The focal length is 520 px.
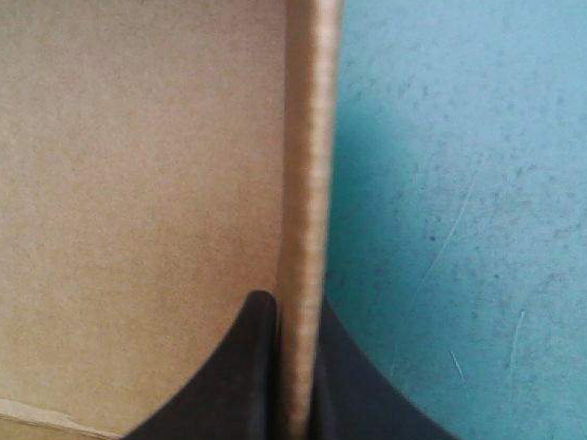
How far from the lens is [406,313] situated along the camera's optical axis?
0.246 m

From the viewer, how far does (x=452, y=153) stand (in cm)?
24.5

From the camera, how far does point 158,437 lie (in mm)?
67

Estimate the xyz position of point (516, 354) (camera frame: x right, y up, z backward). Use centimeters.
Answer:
(9.7, -5.8, -23.4)

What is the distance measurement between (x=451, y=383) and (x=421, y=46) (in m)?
0.157

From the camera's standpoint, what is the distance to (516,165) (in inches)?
9.38

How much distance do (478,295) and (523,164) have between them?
63 millimetres

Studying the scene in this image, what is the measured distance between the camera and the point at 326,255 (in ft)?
0.840

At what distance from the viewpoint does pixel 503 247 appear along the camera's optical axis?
0.780 ft

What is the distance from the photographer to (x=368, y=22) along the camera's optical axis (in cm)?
25.8

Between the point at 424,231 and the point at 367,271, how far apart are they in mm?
33

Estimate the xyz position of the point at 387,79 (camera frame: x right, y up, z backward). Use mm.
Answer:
(46, 69, -254)

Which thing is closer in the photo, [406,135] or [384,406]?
[384,406]

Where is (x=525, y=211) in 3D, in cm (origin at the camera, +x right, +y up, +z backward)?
(10.3, 0.4, -23.6)

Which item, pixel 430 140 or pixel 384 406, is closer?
pixel 384 406

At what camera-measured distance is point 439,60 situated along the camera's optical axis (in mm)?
249

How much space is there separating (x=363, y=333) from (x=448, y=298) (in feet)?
0.138

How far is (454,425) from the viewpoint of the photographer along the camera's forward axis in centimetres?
23.9

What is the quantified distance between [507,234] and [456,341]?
53 millimetres

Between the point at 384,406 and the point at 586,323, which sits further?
the point at 586,323

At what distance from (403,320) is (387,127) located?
0.092 metres
